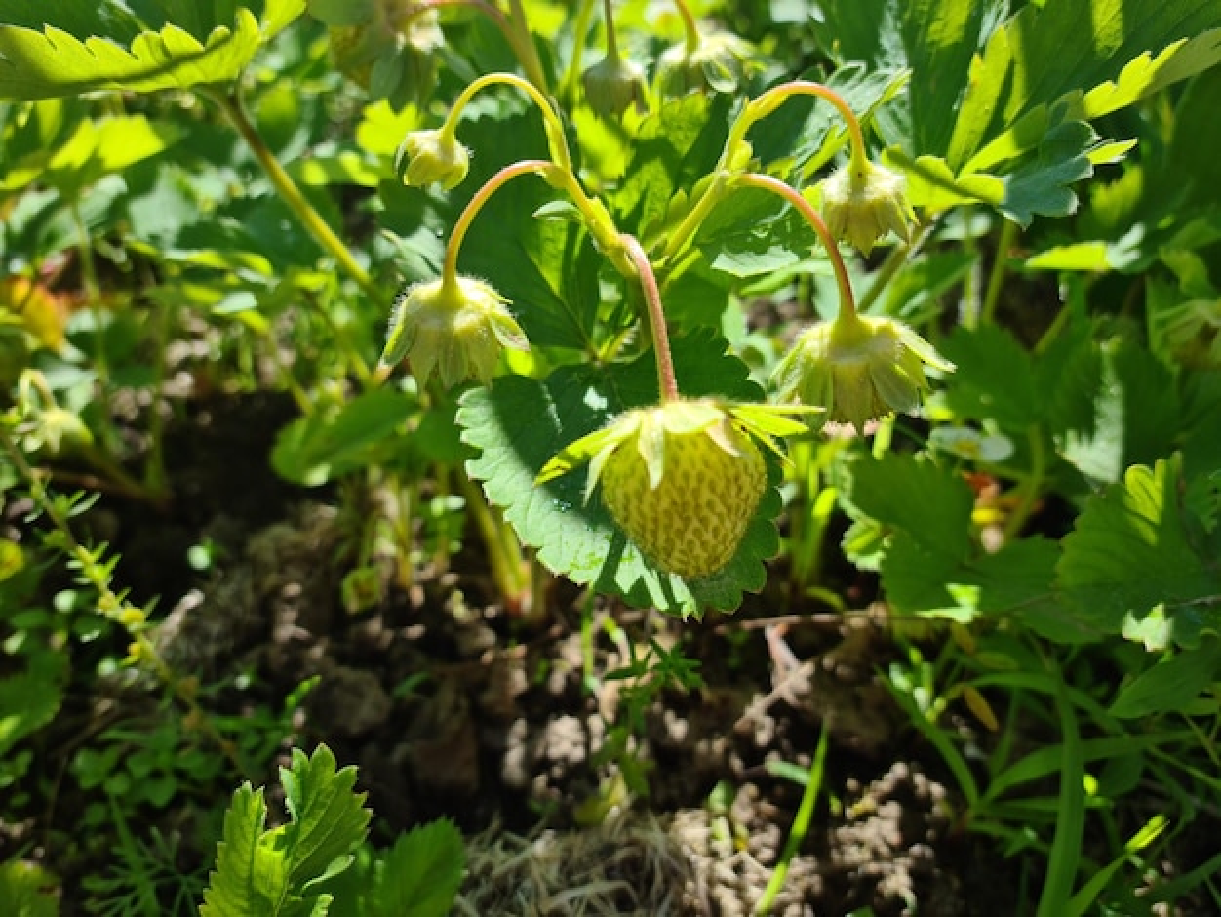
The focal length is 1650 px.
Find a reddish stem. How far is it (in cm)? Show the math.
Pixel: (654, 318)
Endpoints: (634, 237), (673, 400)
Apparent span = √((673 − 634)² + (400 − 237)²) = 168 px
Physical span ≈ 2.2 cm
Distance = focal length × physical span ÷ apparent span = 1650 × 2.2 ÷ 168 = 21.6 cm
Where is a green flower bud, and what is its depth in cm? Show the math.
Pixel: (859, 369)
Endpoints: (775, 373), (952, 363)
Apparent span = √((952 − 775)² + (373 − 363)²) = 177 px
Physical span ≈ 2.5 cm
Distance = focal length × physical span ÷ apparent span = 1650 × 2.5 ÷ 177 = 23.3 cm
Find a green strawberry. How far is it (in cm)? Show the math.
Pixel: (681, 477)
Endpoints: (537, 482), (804, 432)
Apparent span = √((804 − 537)² + (482 − 432)²) = 272 px
Physical span ≈ 3.5 cm
Distance = focal length × physical span ÷ apparent span = 1650 × 3.5 ÷ 272 = 21.2 cm
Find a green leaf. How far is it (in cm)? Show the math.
Pixel: (564, 498)
Endpoints: (478, 389), (759, 584)
Apparent span = √((759 − 478)² + (584 − 389)²) = 342 px
Physical span ≈ 4.8 cm
Distance = focal length × physical span ÷ apparent span = 1650 × 4.8 ÷ 342 = 23.2 cm
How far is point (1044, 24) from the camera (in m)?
0.24
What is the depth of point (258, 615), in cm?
30.7
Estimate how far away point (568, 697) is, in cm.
29.0
